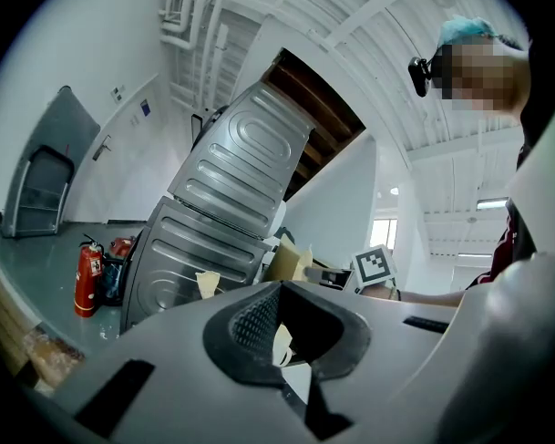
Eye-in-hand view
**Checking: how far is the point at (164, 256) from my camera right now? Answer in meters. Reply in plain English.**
That's 0.43 m.

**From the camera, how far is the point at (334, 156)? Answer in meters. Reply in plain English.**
The depth is 1.60 m.

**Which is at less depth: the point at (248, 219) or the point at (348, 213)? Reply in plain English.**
The point at (248, 219) is nearer.

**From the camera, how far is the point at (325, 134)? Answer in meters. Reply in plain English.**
Its depth is about 1.46 m.

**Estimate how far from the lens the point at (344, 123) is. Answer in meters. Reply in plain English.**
It's roughly 1.31 m from the lens.

